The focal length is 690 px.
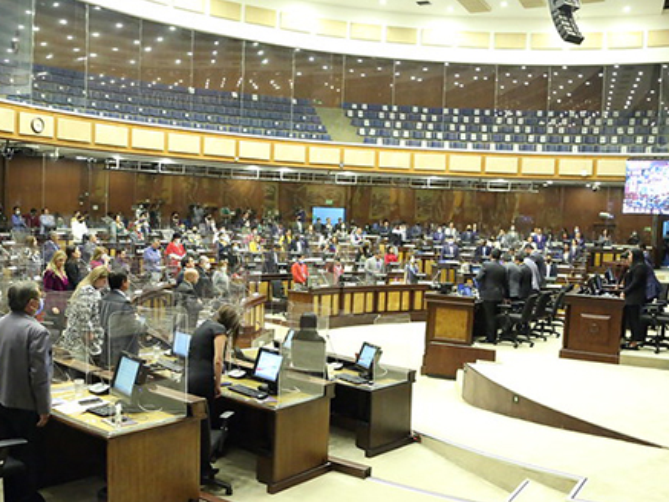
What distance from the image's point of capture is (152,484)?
4.33 m

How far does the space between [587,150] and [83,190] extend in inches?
635

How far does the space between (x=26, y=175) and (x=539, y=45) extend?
16809 millimetres

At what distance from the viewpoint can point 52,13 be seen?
18.2 meters

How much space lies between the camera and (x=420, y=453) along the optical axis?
6.58 m

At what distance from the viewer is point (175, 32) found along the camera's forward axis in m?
20.7

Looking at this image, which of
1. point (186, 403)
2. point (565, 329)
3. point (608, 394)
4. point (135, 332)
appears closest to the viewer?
point (186, 403)

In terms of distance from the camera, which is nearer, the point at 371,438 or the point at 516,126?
the point at 371,438

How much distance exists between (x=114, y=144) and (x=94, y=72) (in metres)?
2.23

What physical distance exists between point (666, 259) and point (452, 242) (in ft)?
25.6

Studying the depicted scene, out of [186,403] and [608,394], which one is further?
[608,394]

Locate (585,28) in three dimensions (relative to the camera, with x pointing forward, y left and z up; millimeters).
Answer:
(23009, -8099, 7184)

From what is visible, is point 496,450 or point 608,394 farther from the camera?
point 608,394

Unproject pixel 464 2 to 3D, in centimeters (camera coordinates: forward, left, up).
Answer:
(2187, -401, 768)

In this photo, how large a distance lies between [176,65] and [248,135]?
300cm

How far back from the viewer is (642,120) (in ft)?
75.3

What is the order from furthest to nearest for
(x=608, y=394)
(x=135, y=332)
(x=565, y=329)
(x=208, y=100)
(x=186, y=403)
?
1. (x=208, y=100)
2. (x=565, y=329)
3. (x=608, y=394)
4. (x=135, y=332)
5. (x=186, y=403)

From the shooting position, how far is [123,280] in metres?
5.80

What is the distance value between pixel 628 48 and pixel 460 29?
532 cm

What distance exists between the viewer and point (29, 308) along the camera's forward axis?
4.39 metres

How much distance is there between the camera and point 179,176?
74.3 feet

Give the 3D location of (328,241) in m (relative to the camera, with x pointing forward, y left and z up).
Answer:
(19.64, 0.19, 0.27)

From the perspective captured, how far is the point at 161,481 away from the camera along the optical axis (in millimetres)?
4389
